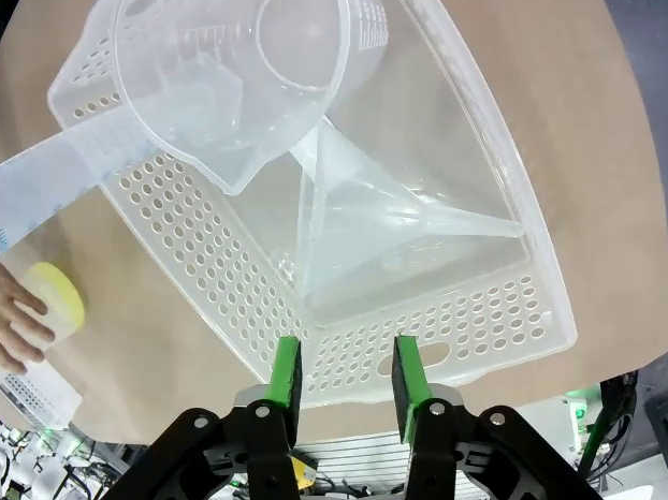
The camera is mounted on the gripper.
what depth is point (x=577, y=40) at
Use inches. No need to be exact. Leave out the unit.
7
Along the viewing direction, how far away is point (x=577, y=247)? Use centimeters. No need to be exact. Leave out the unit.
23
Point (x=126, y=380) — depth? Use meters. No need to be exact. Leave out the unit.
0.51
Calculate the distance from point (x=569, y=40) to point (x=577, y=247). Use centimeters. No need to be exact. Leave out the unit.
14
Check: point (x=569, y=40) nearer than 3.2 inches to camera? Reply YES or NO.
NO
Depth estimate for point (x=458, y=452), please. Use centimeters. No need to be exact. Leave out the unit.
9
